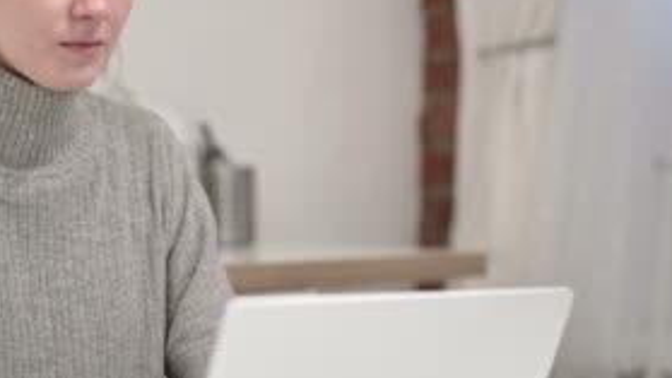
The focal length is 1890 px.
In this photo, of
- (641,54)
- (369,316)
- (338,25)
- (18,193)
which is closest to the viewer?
(369,316)

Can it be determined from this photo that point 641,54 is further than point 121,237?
Yes

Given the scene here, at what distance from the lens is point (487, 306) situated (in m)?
1.21

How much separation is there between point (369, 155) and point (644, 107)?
76 centimetres

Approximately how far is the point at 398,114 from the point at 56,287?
6.50 ft

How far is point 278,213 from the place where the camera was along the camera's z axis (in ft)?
11.4

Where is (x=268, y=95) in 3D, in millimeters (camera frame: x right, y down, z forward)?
(-124, -172, 3473)

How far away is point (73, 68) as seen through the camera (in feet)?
5.67

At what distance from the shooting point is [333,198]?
3590 millimetres

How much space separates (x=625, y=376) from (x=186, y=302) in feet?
4.29

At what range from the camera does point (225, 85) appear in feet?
11.2

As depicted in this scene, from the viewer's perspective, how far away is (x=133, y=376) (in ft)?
5.98

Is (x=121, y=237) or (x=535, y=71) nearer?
(x=121, y=237)

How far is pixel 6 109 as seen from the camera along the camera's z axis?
1.76 metres

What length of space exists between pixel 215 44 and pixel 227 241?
427 mm

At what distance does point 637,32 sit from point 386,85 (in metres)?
0.76

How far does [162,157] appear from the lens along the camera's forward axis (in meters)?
1.93

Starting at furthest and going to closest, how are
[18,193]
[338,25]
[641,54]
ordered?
1. [338,25]
2. [641,54]
3. [18,193]

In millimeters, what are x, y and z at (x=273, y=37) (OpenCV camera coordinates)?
(-115, -279, 3483)

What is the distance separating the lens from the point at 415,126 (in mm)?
3738

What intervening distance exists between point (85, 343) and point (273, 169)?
1.70m

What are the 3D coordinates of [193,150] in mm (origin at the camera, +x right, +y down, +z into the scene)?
(-237, -64, 3152)

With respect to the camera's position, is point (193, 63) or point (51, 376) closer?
point (51, 376)
